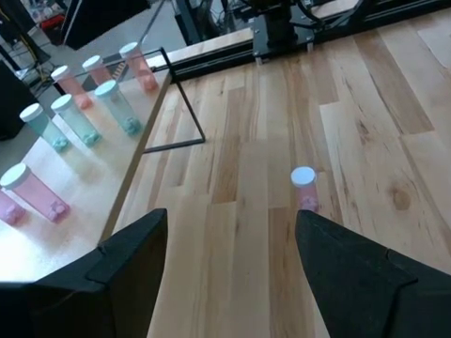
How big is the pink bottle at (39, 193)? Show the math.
Physical size: about 6.8 cm
Edges: (7, 170), (67, 213)
Size in the image = sqrt((67 - 7)^2 + (213 - 170)^2) = 74 px
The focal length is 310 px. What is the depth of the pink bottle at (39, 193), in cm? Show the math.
Distance = focal length * physical size / size in the image = 310 * 6.8 / 74 = 28.5 cm
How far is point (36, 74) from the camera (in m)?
3.741
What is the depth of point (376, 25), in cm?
59.9
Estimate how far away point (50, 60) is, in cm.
399.1
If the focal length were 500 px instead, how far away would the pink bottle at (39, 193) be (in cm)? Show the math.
Distance = focal length * physical size / size in the image = 500 * 6.8 / 74 = 45.9 cm
